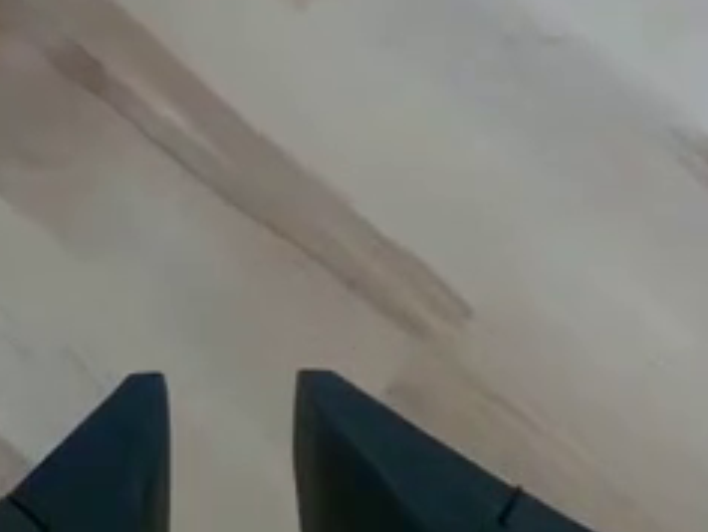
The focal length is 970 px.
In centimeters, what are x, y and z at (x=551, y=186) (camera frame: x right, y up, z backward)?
(4.8, 2.0, -26.3)

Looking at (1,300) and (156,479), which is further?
(1,300)

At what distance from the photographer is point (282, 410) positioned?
0.792 ft

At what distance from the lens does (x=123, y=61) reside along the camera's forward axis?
249 millimetres

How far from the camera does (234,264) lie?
0.245m

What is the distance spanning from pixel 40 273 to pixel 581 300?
13.6 cm

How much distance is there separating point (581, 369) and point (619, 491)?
1.20 inches

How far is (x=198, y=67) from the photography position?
0.252 m

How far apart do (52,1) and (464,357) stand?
0.463 ft

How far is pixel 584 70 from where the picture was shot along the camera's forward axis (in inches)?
10.64

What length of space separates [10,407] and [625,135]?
0.172 m

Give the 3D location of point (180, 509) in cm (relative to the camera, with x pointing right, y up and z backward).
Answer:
(-4.2, -5.9, -23.3)

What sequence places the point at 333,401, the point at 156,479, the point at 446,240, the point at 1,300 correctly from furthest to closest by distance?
1. the point at 446,240
2. the point at 1,300
3. the point at 333,401
4. the point at 156,479

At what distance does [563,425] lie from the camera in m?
0.253

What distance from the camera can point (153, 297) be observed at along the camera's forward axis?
0.240 m

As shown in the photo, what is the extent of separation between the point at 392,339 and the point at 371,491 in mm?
166

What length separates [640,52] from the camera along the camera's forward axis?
0.274 m

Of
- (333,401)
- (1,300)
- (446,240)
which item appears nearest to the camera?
(333,401)

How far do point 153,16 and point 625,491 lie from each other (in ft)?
0.552

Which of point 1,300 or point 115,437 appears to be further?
point 1,300

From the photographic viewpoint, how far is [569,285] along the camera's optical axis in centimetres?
25.9

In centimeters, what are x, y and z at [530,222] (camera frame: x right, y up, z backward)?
(4.3, 1.1, -26.0)

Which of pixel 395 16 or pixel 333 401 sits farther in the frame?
pixel 395 16
